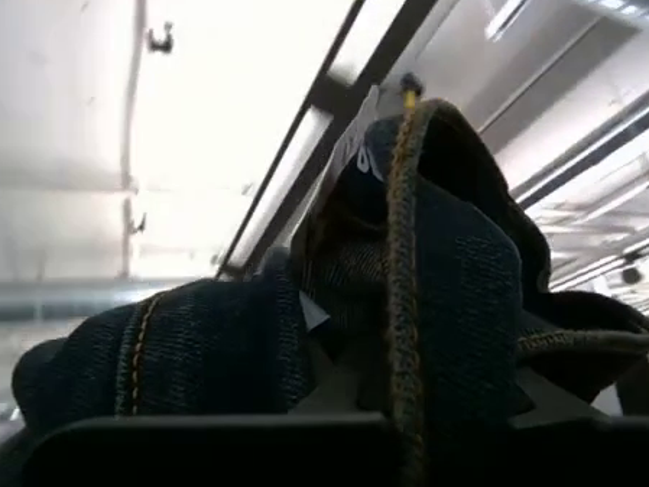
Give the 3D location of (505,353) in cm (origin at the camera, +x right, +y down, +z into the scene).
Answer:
(2.9, 1.7, 7.1)

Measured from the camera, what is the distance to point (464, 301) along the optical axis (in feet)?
0.244

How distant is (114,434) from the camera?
0.117 feet

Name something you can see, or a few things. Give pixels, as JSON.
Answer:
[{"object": "bunched waistband", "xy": [403, 256]}]

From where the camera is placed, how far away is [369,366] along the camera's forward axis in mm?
71

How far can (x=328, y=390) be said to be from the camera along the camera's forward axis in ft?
0.212

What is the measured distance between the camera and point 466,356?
70 mm

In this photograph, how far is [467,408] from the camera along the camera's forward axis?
6.6 centimetres

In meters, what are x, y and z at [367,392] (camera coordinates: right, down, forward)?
(0.006, 0.020, 0.063)

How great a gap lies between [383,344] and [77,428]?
5.0 centimetres

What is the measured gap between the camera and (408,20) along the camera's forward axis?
1.026m

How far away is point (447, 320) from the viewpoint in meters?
0.073
